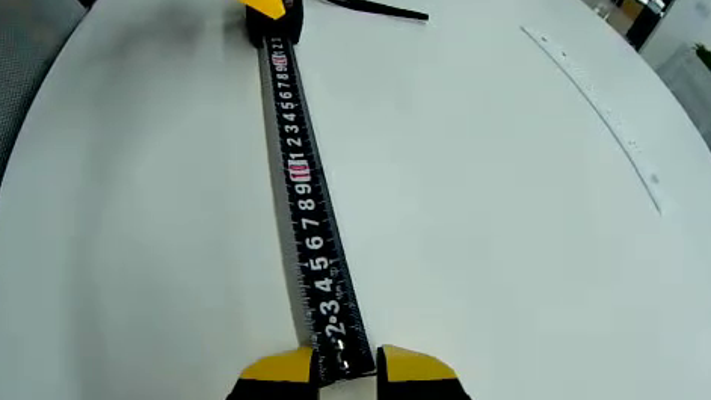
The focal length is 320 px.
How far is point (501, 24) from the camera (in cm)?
32.9
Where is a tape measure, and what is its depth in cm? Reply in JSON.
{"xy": [313, 254], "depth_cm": 13.8}
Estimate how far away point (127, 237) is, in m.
0.14
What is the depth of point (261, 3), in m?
0.18
